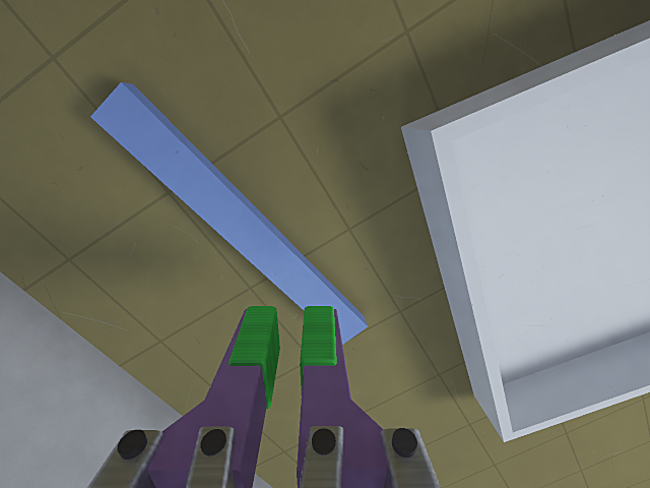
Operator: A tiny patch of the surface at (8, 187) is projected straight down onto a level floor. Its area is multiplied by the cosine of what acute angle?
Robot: 0°
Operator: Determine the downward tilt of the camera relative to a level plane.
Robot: 66°
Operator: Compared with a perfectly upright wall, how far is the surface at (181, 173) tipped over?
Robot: 90°
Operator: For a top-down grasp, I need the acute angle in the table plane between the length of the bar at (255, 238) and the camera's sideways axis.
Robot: 50°
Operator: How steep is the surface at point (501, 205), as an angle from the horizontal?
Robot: 0°
